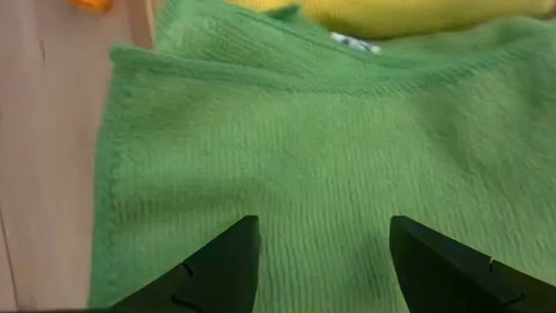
Operator: Find the real distance, not the image one, between the spot at (244, 123) and the folded green towel seen at (356, 171). A rough figure will do.
Robot: 0.05 meters
Operator: Could you estimate how far the spot at (431, 33) is from the camera? A rough figure will do.
Robot: 0.16 meters
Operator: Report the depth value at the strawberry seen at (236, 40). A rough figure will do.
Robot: Strawberry not visible
